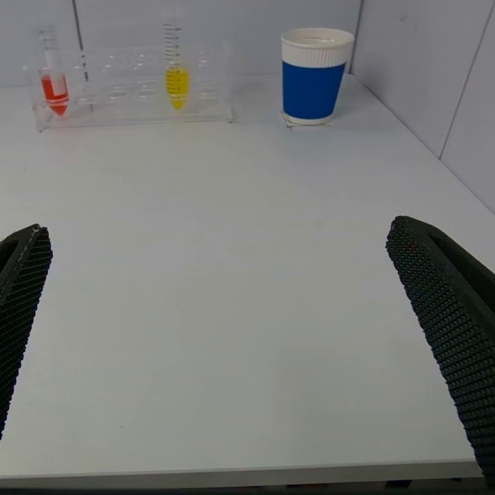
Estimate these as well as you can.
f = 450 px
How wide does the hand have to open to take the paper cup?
2.5 inches.
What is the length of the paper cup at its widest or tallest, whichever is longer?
4.2 inches.
